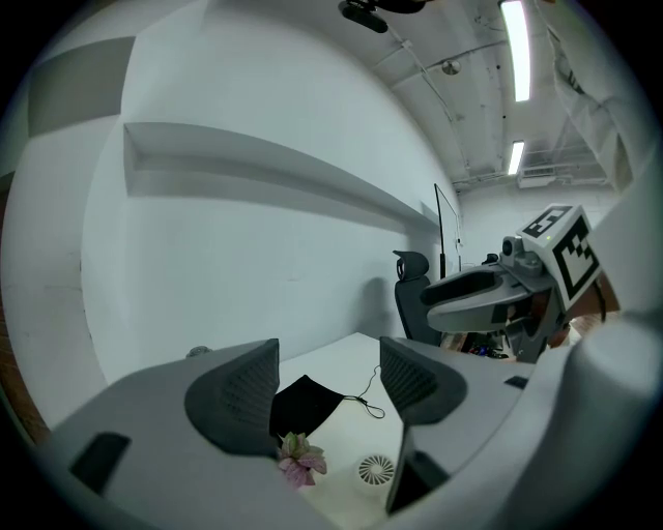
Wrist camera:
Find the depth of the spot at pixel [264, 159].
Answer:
18.1 inches
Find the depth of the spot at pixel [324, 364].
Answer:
18.6 inches
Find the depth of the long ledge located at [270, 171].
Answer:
20.8 inches
